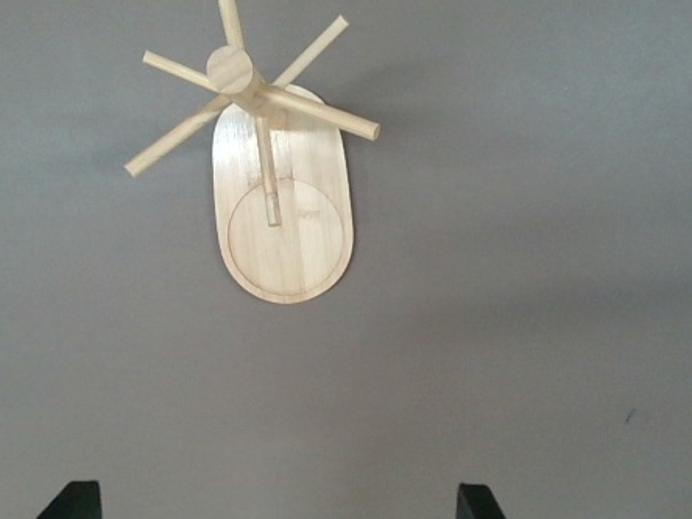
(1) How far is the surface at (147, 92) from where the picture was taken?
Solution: Roughly 598 millimetres
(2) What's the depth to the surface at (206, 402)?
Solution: Roughly 646 millimetres
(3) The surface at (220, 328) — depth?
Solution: Roughly 634 millimetres
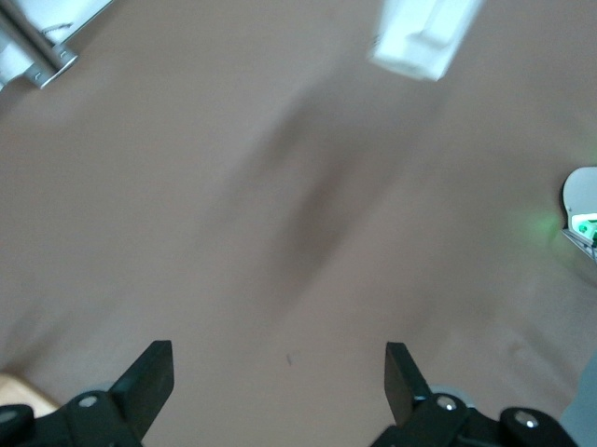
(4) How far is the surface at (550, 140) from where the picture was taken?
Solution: Roughly 791 millimetres
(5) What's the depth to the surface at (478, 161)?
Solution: Roughly 754 millimetres
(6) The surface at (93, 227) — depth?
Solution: Roughly 616 millimetres
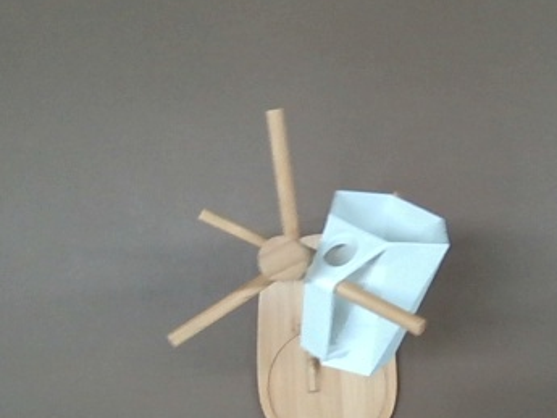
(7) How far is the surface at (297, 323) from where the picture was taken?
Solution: Roughly 610 millimetres
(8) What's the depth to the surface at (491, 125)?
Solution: Roughly 609 millimetres
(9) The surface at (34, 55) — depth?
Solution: Roughly 689 millimetres
